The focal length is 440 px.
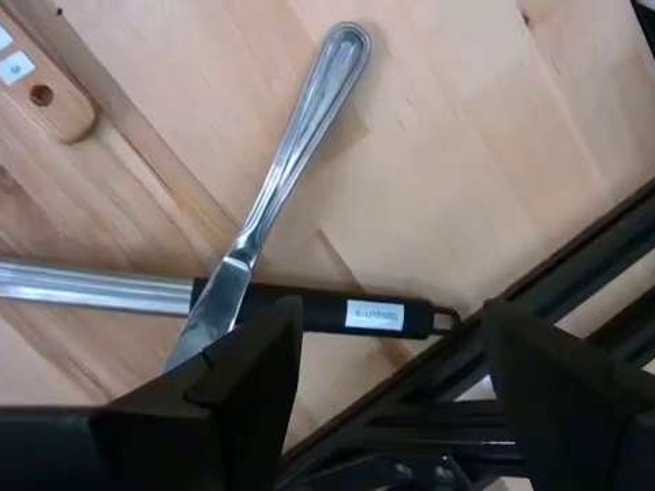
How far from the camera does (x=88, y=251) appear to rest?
192mm

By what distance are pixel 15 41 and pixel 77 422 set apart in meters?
0.189

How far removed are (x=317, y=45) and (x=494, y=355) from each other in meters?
0.151

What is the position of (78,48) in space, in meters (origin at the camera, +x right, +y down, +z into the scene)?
(-0.098, -0.077, 0.179)

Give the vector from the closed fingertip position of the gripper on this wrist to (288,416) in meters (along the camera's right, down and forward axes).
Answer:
(-0.025, 0.016, -0.014)

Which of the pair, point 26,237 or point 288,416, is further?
point 26,237

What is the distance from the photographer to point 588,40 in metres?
0.205

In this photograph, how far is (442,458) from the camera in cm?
16.4

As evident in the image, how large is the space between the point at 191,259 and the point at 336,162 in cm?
7.7

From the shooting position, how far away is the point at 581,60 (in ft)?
0.677

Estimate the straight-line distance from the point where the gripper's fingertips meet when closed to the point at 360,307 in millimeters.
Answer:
88

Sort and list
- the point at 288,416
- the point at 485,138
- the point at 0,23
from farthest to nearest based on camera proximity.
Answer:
the point at 485,138, the point at 0,23, the point at 288,416

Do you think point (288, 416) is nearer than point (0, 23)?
Yes

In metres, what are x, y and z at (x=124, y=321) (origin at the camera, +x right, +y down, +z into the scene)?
(-0.089, 0.033, 0.199)

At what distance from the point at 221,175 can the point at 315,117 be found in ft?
0.156

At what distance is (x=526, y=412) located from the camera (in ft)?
0.271

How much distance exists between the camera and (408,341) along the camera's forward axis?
218 millimetres

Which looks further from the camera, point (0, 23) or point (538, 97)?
point (538, 97)

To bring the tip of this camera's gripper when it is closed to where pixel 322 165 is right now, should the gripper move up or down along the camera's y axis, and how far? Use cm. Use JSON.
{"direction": "up", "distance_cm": 5.6}

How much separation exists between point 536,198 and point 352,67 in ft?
0.364

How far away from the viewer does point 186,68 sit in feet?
0.607

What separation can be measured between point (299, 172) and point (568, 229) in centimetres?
14.2

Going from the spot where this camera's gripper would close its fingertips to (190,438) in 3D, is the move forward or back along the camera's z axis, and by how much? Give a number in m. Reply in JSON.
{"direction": "back", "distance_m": 0.057}

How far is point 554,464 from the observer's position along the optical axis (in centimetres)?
7.3

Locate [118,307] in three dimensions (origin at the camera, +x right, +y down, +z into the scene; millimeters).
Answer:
(-85, 25, 185)

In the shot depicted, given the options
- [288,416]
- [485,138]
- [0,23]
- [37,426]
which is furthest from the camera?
[485,138]

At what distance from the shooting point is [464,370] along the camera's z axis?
206 millimetres
